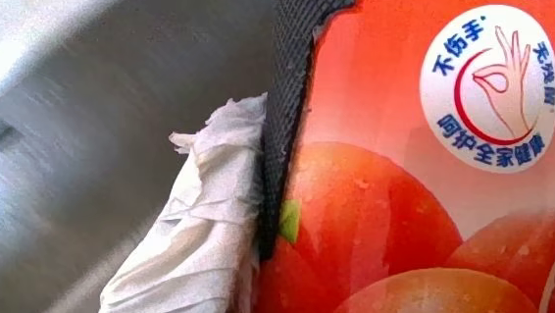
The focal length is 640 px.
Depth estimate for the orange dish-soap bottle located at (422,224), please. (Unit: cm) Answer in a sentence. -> The distance from the camera to the orange dish-soap bottle located at (422,224) comes out to 8.9 centimeters.
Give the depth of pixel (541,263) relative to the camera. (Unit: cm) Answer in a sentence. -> The z-distance from the camera to pixel (541,263) is 9.2 centimeters.
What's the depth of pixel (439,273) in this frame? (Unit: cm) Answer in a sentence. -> The distance from the camera to pixel (439,273) comes out to 8.9 centimeters.
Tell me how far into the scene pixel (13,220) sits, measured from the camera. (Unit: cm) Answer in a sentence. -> Pixel (13,220) has a depth from the camera of 44.9 centimeters.
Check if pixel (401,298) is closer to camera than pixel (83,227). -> yes
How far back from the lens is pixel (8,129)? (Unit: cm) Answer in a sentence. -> Seen from the camera, pixel (8,129) lies at a depth of 41.1 centimeters.
